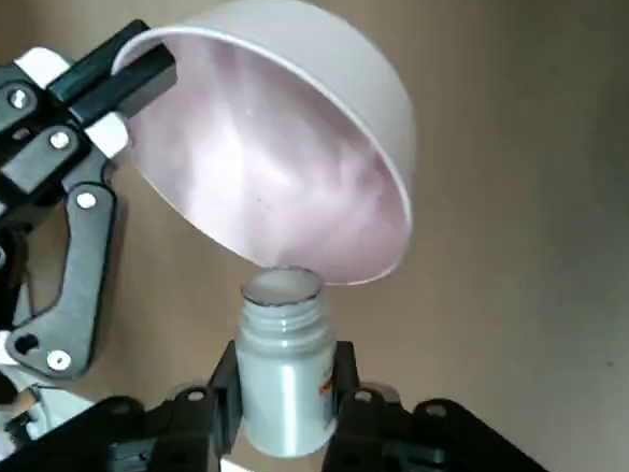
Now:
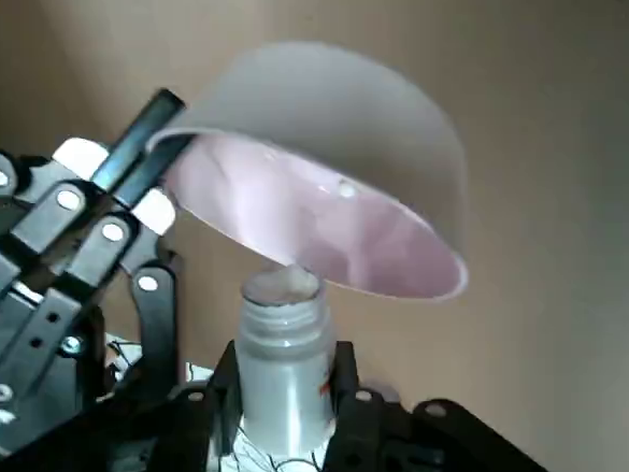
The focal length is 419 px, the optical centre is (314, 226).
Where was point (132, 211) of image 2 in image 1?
[86, 130]
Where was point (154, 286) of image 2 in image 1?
[92, 203]
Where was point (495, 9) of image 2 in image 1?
[459, 70]
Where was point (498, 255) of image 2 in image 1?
[450, 307]
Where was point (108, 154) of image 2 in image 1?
[70, 67]
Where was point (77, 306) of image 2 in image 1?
[2, 209]
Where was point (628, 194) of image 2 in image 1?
[572, 252]
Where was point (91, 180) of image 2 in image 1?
[48, 87]
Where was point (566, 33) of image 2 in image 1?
[519, 98]
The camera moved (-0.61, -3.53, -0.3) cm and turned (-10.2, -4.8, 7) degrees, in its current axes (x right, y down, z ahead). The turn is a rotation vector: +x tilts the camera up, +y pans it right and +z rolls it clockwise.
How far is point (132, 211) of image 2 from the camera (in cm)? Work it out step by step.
Same point in image 1: (86, 130)
Lens distortion: small
Without the rotation = (86, 130) rotated by (10.2, 4.8, -7) degrees = (105, 81)
Parallax in y = 81 − 211 = -130 px
Pixels from centre = 81 − 226 = -145 px
Depth = (focal length × move down − pixels from centre × move ahead) / parallax = (419 × (-3.53) − (-145) × (-0.3)) / (-130) = (-1479.07 − 43.5) / (-130) = -1522.57 / (-130) = 11.7 cm
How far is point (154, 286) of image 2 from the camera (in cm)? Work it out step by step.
Same point in image 1: (92, 203)
Lens distortion: small
Without the rotation = (92, 203) rotated by (10.2, 4.8, -7) degrees = (126, 154)
Parallax in y = 154 − 286 = -132 px
Pixels from centre = 154 − 226 = -72 px
Depth = (focal length × move down − pixels from centre × move ahead) / parallax = (419 × (-3.53) − (-72) × (-0.3)) / (-132) = (-1479.07 − 21.6) / (-132) = -1500.67 / (-132) = 11.4 cm
